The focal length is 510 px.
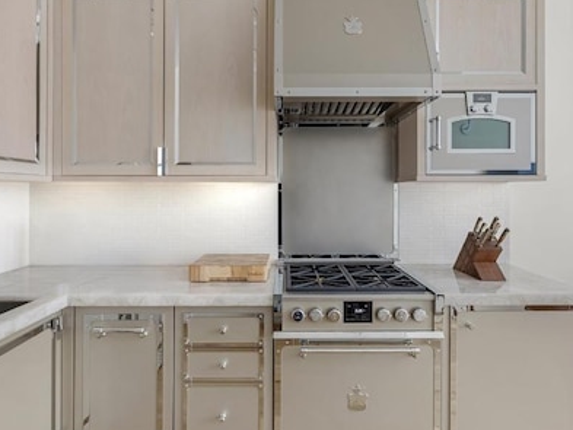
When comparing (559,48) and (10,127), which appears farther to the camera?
(559,48)

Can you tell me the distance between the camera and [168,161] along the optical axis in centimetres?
247

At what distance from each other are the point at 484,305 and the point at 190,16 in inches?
74.2

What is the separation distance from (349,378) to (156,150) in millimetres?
1363

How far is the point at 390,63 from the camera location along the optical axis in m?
2.18

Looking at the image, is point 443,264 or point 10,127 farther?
point 443,264

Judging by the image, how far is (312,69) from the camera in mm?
2164

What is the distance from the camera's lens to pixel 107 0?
96.1 inches

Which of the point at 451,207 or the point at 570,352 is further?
the point at 451,207

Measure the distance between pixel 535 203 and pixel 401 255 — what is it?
0.87m

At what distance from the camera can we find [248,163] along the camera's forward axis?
2.49 metres

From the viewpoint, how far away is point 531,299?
83.4 inches

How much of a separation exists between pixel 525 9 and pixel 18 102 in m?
2.37

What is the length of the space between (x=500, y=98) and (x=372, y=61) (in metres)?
0.72

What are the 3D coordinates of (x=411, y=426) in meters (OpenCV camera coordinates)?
(0.53, 0.88, 2.18)

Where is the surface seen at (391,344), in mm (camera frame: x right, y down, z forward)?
(437, 536, 2144)

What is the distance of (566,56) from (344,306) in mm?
2040

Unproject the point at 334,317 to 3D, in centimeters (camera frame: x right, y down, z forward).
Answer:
(20, 41, 211)

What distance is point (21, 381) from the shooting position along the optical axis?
6.06 feet

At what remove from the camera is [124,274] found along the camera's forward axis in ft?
8.48

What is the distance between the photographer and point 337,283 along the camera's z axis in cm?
230
